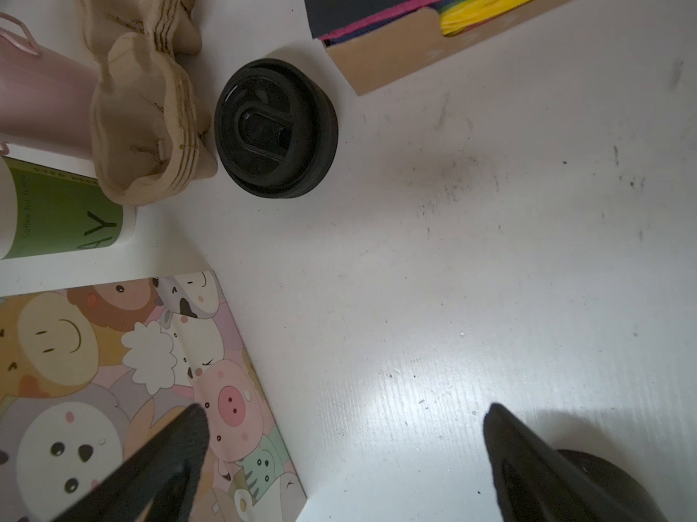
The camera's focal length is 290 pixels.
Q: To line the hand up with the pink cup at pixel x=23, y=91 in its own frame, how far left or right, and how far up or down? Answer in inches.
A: Aligning the claw with the pink cup at pixel x=23, y=91 in the tool frame takes 10.4 inches to the left and 3.6 inches up.
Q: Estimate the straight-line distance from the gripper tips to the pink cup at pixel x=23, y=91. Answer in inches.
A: The gap from the gripper tips to the pink cup at pixel x=23, y=91 is around 13.8 inches.
